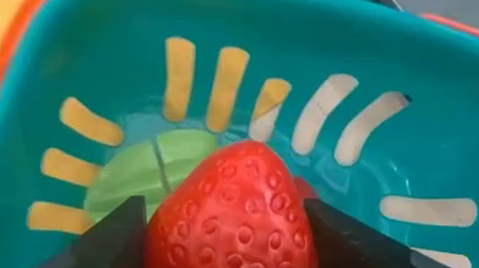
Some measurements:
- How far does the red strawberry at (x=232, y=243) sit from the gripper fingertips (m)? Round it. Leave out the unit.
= 0.02
